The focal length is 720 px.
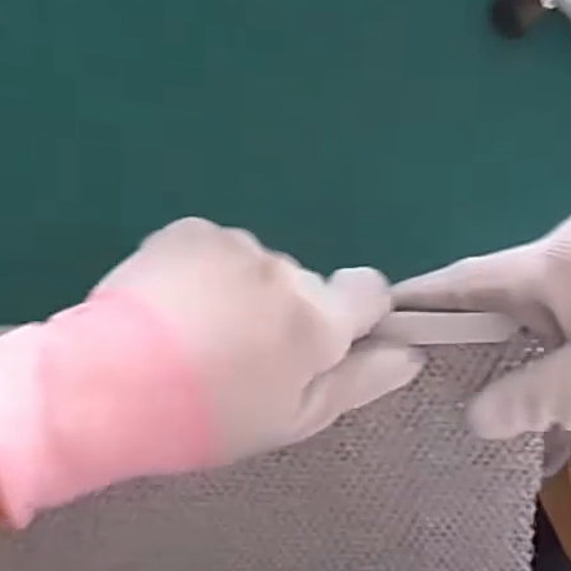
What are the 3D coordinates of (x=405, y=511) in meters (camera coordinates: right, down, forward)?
(0.052, 0.098, 0.303)

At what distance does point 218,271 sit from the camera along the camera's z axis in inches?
9.13

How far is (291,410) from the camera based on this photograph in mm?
238

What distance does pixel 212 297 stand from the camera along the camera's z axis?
227 millimetres

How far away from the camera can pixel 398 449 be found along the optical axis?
299 mm

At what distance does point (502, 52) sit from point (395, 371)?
0.224 metres

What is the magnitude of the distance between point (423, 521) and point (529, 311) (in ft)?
0.374

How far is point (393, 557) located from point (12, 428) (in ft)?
0.578

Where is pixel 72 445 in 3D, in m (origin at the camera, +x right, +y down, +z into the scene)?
(-0.061, 0.047, 0.217)

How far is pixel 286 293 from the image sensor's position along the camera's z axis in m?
0.227

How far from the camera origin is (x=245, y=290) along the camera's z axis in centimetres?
22.7

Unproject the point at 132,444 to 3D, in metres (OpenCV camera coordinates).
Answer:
(-0.046, 0.049, 0.223)

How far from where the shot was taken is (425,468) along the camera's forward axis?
29.7 centimetres

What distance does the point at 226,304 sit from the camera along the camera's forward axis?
22.5cm

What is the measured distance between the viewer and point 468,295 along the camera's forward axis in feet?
0.825
